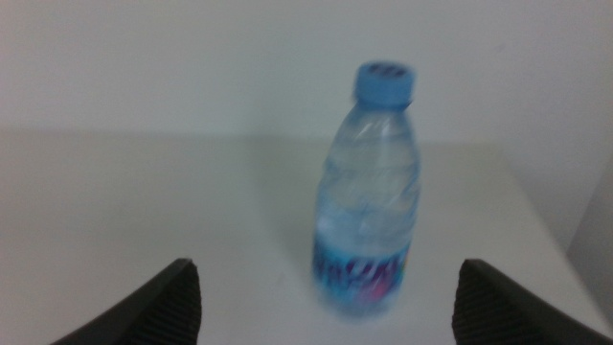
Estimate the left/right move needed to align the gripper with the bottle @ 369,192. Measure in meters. right 0.028
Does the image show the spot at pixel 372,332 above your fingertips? No.
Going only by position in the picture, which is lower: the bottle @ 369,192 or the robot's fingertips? The robot's fingertips.
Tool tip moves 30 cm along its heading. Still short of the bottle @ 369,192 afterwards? No.
